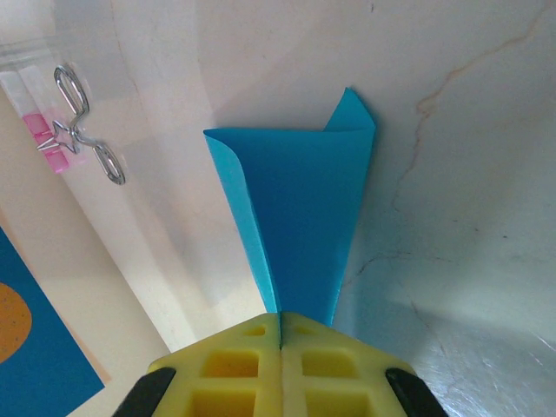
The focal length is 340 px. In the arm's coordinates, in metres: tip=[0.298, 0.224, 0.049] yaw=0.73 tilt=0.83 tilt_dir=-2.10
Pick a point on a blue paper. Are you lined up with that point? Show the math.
Blue paper: at (294, 182)
Where the gripper would land, going straight down: (346, 274)
Gap right in the picture: about -0.015 m
Gap up in the picture: about 0.033 m
Picture right, in the arm's axes = (cos(yaw), sin(yaw)) = (cos(0.73), sin(0.73)) = (0.745, 0.667)
Picture up, in the arm's axes = (-sin(yaw), cos(yaw)) = (-0.667, 0.745)
Move = gap right * picture right + gap up * picture up = -0.015 * (0.745, 0.667) + 0.033 * (-0.667, 0.745) = (-0.033, 0.015) m
Target = tip + move = (0.298, 0.224) + (-0.033, 0.015) = (0.265, 0.239) m
Length of the move = sqrt((-0.033)^2 + 0.015^2) = 0.036 m
Lined up (within 0.02 m)? 0.036 >= 0.02, so no
